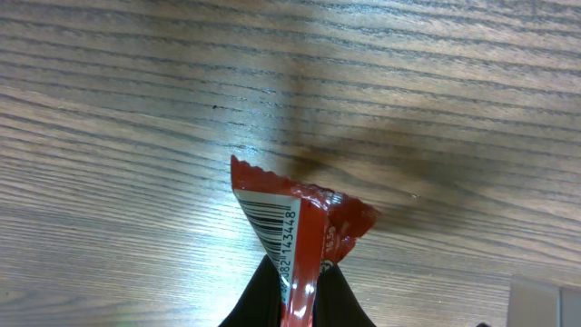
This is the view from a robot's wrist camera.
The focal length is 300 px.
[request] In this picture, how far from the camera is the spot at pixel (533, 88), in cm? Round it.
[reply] 12 centimeters.
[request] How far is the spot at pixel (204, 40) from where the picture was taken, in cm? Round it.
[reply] 10 centimeters.
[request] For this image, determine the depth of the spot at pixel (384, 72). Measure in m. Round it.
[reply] 0.11 meters.
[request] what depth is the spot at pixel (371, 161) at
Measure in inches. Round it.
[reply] 6 inches.
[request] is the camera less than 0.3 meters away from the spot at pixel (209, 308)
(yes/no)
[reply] Yes.
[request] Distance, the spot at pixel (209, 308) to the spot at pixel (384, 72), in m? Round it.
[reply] 0.21 meters.
